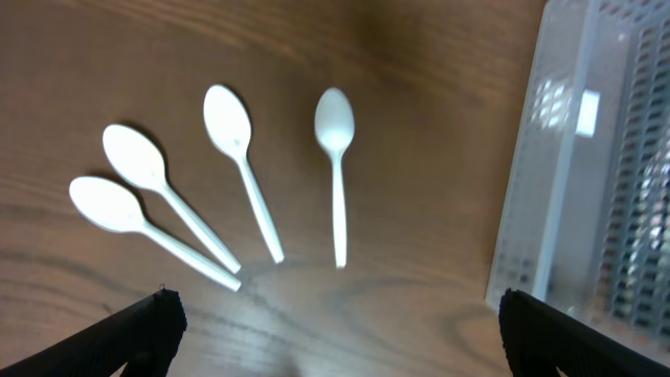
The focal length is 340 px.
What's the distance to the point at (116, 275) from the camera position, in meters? roughly 0.305 meters
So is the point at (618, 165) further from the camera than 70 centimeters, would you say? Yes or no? no
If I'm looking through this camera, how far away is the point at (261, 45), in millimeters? roughly 326 millimeters
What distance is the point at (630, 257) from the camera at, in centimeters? roughly 31.1 centimeters
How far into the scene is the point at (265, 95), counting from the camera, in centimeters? roughly 32.4 centimeters
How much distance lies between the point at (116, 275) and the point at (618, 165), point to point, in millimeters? roughly 495 millimeters
